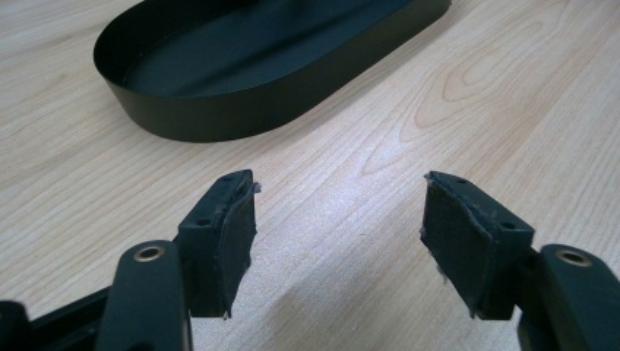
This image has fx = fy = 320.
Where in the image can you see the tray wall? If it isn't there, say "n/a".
(242, 116)
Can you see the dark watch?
No
